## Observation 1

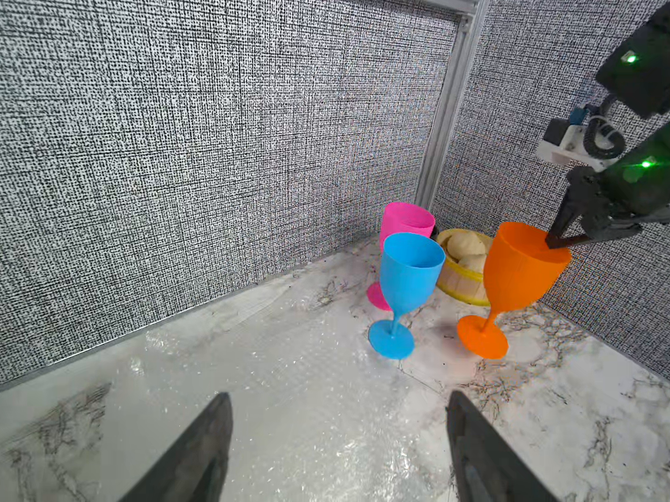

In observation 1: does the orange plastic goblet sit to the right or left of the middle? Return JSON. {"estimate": "right"}
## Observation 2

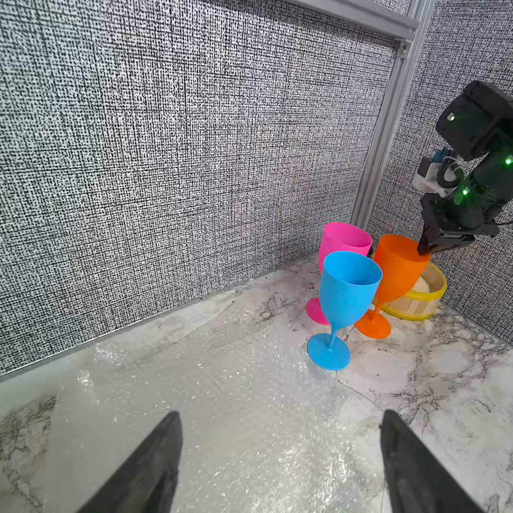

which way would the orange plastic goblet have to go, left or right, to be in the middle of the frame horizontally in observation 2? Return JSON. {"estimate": "left"}
